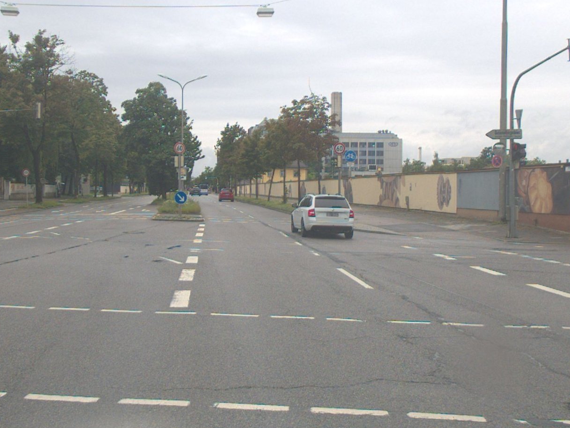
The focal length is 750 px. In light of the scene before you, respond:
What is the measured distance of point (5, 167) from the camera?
76.2 metres

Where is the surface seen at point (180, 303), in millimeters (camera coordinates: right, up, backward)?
(-1413, -1151, -10193)

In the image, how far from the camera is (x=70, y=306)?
383 inches

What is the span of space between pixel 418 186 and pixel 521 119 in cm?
1926

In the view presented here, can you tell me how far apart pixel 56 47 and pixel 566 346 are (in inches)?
2327

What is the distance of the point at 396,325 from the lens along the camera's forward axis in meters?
8.98

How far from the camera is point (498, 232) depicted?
93.5ft

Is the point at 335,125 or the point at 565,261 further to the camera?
the point at 335,125

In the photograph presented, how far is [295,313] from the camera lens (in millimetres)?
9688

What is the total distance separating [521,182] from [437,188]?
10.5 m

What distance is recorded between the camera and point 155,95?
72.1 metres

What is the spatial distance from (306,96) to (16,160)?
42598 millimetres

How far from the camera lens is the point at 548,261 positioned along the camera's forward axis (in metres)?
18.2

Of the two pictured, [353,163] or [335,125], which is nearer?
[353,163]

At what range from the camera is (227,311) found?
979 centimetres

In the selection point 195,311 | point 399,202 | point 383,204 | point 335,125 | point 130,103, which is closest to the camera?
point 195,311

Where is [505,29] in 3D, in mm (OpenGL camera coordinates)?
(9398, 7533, -32730)

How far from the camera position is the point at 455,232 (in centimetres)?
2968

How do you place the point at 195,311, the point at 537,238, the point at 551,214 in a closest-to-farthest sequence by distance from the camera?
1. the point at 195,311
2. the point at 537,238
3. the point at 551,214

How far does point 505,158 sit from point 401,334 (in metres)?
25.9

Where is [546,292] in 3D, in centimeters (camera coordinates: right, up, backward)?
(421, -120, -1251)

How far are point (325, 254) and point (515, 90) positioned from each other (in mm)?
11770

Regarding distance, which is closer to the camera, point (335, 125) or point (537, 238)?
point (537, 238)
